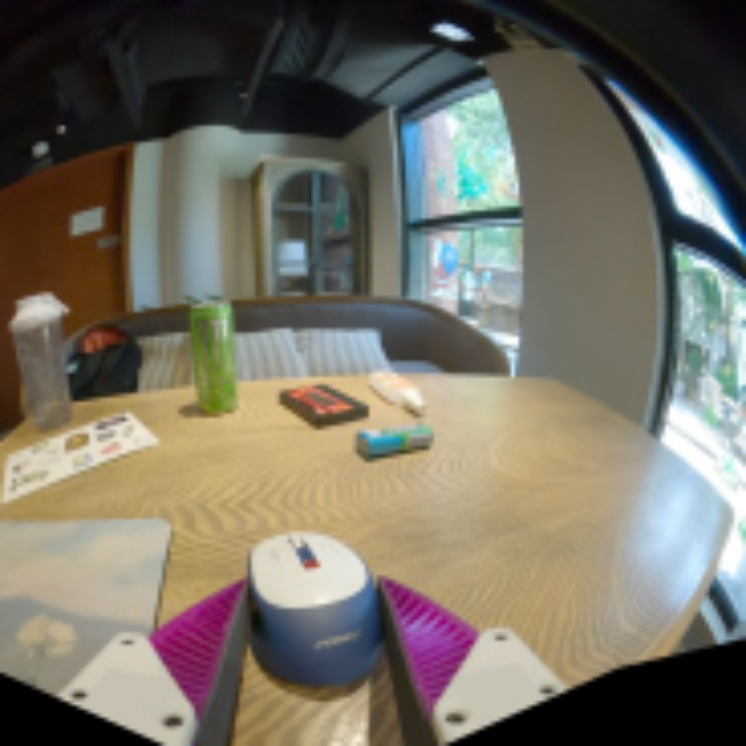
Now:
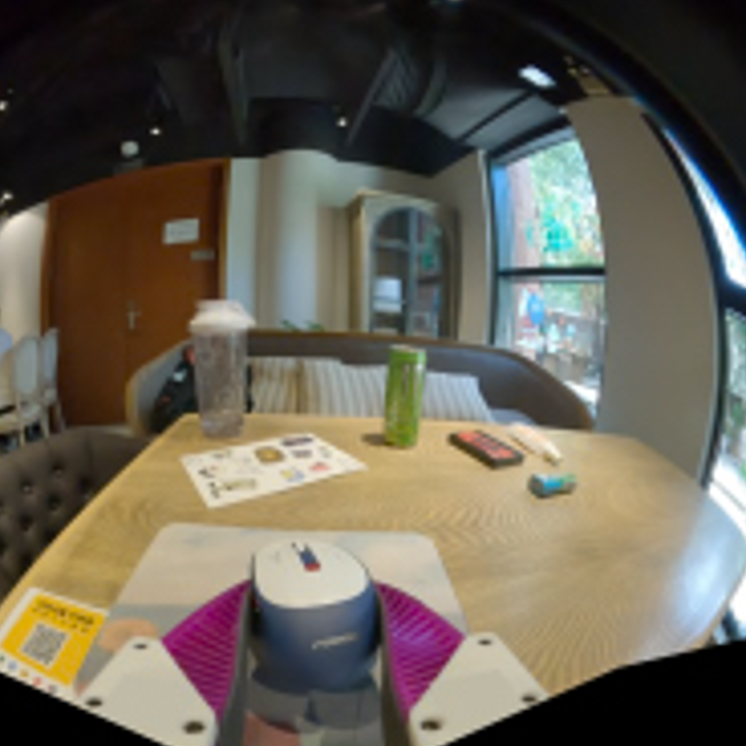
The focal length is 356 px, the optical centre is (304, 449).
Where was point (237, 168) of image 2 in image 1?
[140, 151]
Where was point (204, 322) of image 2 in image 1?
[21, 319]
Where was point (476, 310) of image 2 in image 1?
[387, 265]
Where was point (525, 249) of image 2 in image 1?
[436, 199]
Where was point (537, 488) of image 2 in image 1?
[362, 448]
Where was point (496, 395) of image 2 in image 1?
[399, 346]
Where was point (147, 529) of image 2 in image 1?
out of view
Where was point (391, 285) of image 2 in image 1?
[296, 248]
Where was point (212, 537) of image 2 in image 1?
out of view
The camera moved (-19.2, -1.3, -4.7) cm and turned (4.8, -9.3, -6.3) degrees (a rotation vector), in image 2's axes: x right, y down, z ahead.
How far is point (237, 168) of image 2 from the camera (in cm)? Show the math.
Same point in image 1: (140, 151)
Lens distortion: too large to triangulate
Depth by eye ≈ 244.0 cm
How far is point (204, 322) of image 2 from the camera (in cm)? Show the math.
Same point in image 1: (21, 319)
Lens distortion: too large to triangulate
Depth by eye ≈ 50.1 cm
